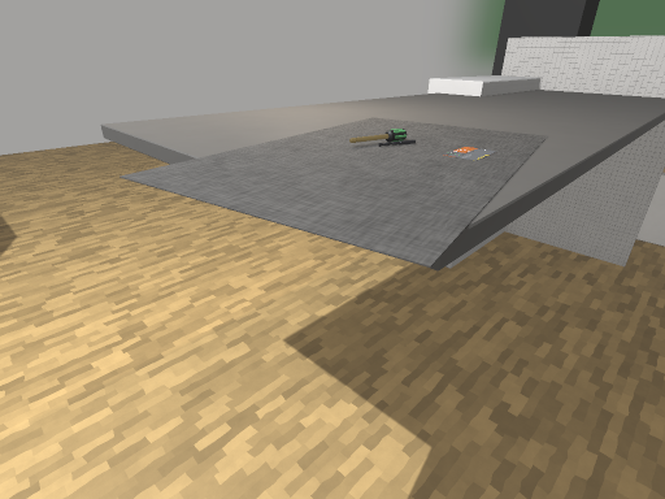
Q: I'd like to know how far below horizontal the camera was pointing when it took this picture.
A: approx. 26 degrees
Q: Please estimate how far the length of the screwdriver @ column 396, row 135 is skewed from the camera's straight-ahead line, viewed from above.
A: approx. 55 degrees
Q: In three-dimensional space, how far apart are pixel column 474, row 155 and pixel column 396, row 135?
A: approx. 14.2 cm
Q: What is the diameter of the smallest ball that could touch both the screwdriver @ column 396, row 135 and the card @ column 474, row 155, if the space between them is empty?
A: approx. 9.6 cm
